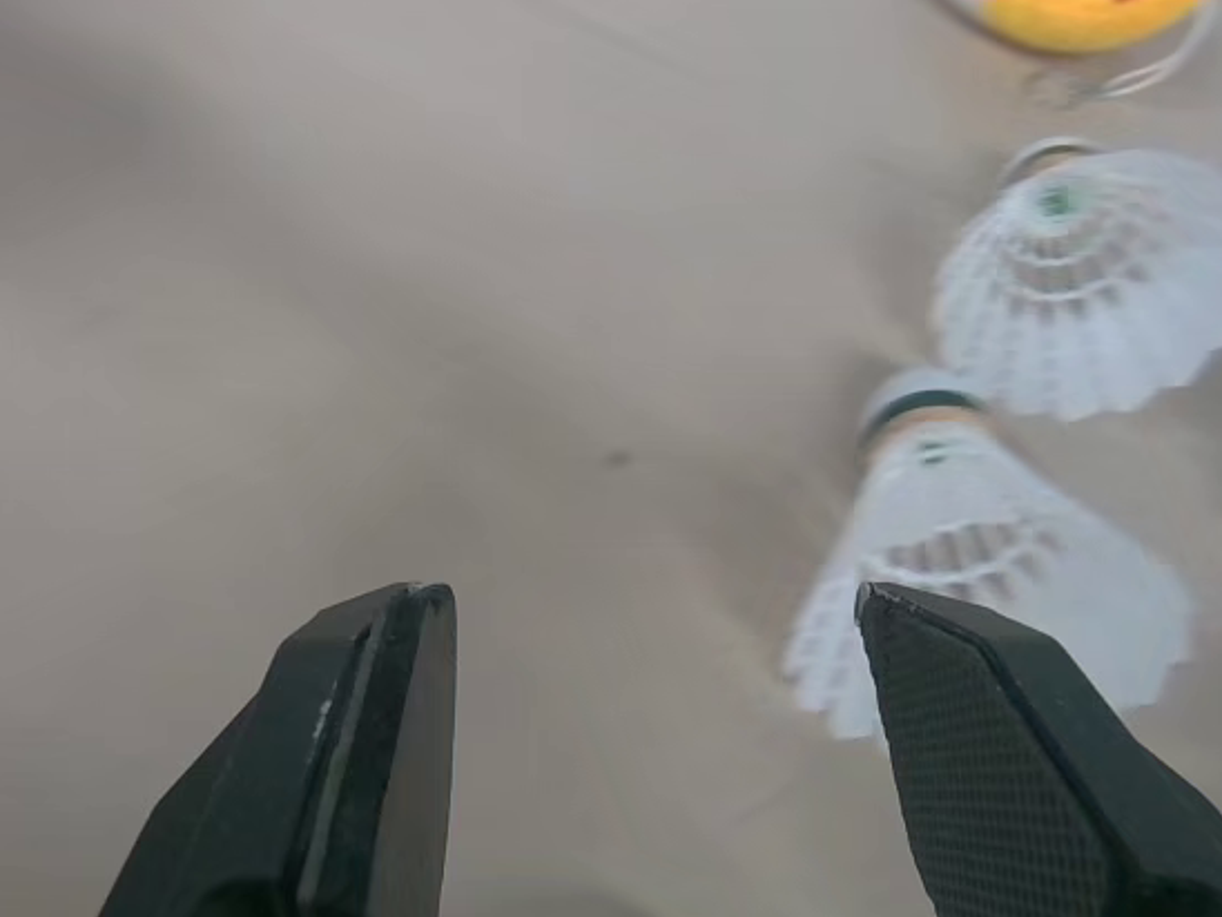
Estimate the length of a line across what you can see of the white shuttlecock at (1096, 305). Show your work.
True size ≈ 5.7 cm
Endpoints: (1081, 415), (1118, 152)
Apparent size = sqrt((1118 - 1081)^2 + (415 - 152)^2) = 266 px
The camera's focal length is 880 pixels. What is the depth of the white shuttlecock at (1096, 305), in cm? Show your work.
Depth = focal length * true size / apparent size = 880 * 5.7 / 266 = 18.9 cm
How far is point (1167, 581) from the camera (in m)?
0.176
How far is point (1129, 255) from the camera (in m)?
0.187
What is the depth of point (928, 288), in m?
0.216
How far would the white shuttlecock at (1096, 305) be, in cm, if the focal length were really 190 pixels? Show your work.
Depth = focal length * true size / apparent size = 190 * 5.7 / 266 = 4.1 cm
